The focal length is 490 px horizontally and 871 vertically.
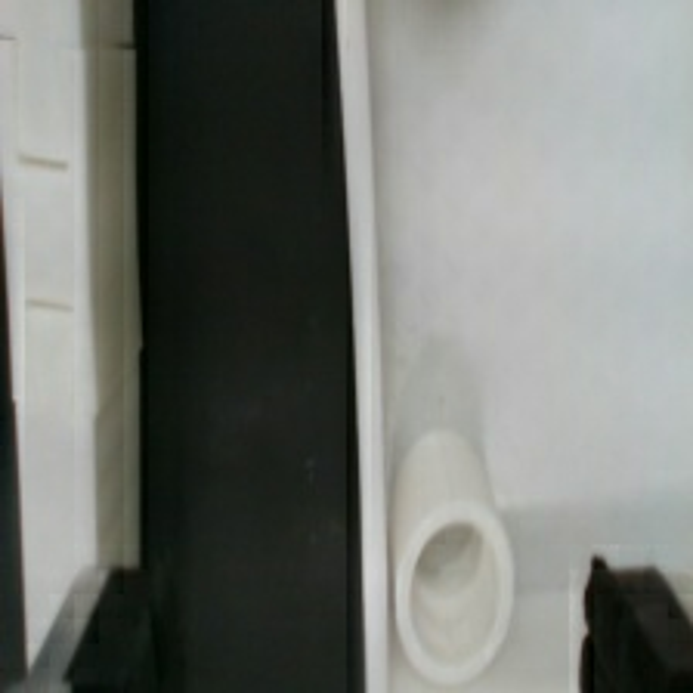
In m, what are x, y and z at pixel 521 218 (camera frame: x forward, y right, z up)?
(0.145, 0.050, 0.021)

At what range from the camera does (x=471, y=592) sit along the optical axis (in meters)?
0.15

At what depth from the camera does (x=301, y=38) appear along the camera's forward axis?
0.14 m

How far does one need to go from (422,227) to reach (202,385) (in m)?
0.08

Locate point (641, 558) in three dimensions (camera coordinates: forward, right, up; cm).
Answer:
(16.6, 9.8, -4.1)

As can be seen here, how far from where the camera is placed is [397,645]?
154 millimetres

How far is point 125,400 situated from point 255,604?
0.06 metres

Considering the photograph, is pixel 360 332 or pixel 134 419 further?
pixel 134 419

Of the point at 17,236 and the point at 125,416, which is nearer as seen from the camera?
the point at 17,236

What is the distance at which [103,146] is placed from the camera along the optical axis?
0.12 metres

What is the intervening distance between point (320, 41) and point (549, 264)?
77 millimetres

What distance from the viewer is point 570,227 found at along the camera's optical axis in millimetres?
146

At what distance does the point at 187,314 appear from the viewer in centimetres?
15.5

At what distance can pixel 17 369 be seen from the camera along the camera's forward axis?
0.12 m

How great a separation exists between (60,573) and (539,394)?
0.14 meters

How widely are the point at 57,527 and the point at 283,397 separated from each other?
2.59 inches

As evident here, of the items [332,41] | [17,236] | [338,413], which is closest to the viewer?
[17,236]

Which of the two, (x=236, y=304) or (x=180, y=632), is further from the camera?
(x=180, y=632)

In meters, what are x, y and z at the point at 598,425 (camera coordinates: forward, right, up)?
(0.157, 0.079, -0.015)

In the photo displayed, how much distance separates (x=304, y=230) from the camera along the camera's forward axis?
150mm

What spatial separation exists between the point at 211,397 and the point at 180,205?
0.04 metres

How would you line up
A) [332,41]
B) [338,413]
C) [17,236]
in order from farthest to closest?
[338,413]
[332,41]
[17,236]

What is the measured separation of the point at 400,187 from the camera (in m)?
0.14
